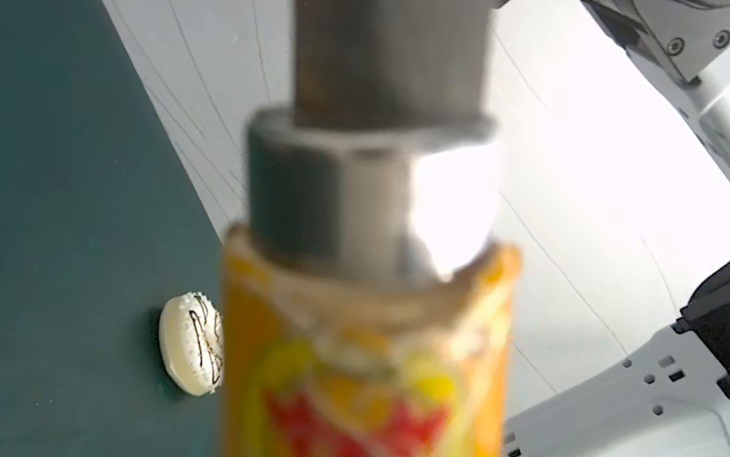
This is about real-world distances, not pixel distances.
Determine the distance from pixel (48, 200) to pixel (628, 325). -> 63.6 cm.
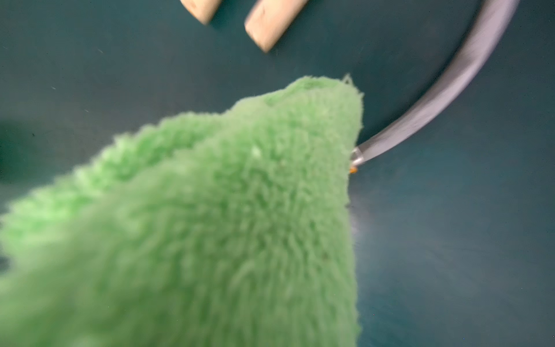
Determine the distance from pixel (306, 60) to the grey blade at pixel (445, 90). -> 10.7 cm.
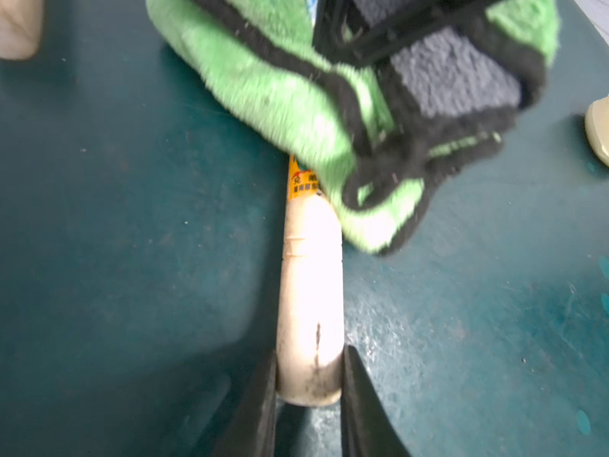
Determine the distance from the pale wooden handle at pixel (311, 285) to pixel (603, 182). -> 29.5 cm.
